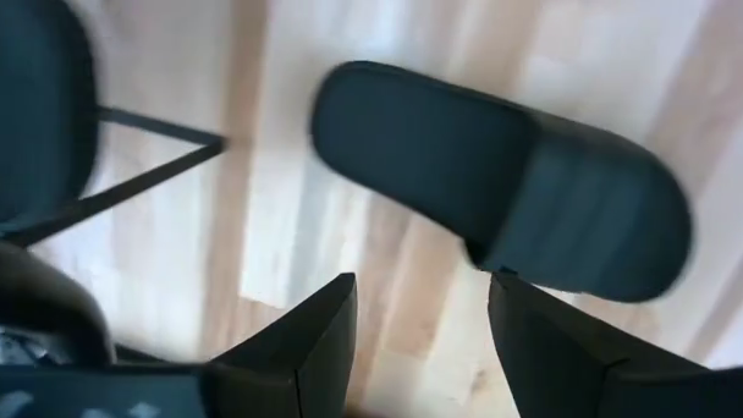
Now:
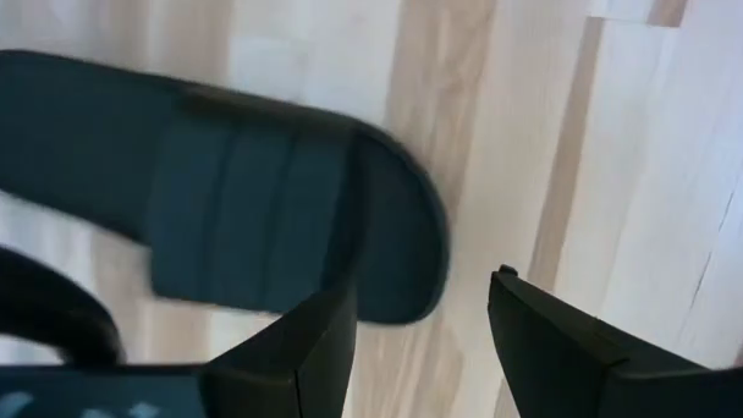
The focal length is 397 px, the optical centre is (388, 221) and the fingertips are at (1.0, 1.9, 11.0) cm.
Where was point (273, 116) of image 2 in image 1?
[595, 144]
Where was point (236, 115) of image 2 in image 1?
[579, 145]
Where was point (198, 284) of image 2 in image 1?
[526, 266]
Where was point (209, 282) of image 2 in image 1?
[536, 266]
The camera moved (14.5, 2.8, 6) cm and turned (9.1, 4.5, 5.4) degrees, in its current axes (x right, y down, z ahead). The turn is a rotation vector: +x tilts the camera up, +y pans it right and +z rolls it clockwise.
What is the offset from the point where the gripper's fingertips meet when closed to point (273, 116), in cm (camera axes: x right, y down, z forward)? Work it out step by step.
In image 1: (595, 144)
Lens distortion: small
Corrected for the turn = (595, 144) rotated by (-9.1, -4.5, -5.4) degrees = (548, 193)
Shift in x = 548 − 273 = 275 px
Pixels from centre = 548 − 388 = 160 px
Depth = (focal length × move right − pixels from centre × move ahead) ÷ shift = (397 × 14.5 − 160 × 6) ÷ 275 = (5756.5 − 960) ÷ 275 = 4796.5 ÷ 275 = 17.4 cm
Right of the camera = (x − centre x) × depth ÷ focal length = (273 − 388) × 17.4 ÷ 397 = -5.0 cm
Down from the camera = (y − centre y) × depth ÷ focal length = (116 − 221) × 17.4 ÷ 397 = -4.6 cm
Offset = (right, down, depth) − fingertips = (-5.0, -4.6, 17.4) − (1.0, 1.9, 11.0) = (-6.0, -6.5, 6.4) cm
If I closed now, would that point be between the fingertips? no
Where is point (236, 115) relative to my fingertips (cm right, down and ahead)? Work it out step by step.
In image 1: (579, 145)
Lens distortion: small
Corrected for the turn = (579, 145) rotated by (-9.1, -4.5, -5.4) degrees = (534, 195)
Shift in x = 534 − 236 = 298 px
Pixels from centre = 534 − 388 = 146 px
Depth = (focal length × move right − pixels from centre × move ahead) ÷ shift = (397 × 14.5 − 146 × 6) ÷ 298 = (5756.5 − 876) ÷ 298 = 4880.5 ÷ 298 = 16.4 cm
Right of the camera = (x − centre x) × depth ÷ focal length = (236 − 388) × 16.4 ÷ 397 = -6.3 cm
Down from the camera = (y − centre y) × depth ÷ focal length = (115 − 221) × 16.4 ÷ 397 = -4.4 cm
Offset = (right, down, depth) − fingertips = (-6.3, -4.4, 16.4) − (1.0, 1.9, 11.0) = (-7.3, -6.3, 5.4) cm
If I closed now, would that point be between the fingertips? no
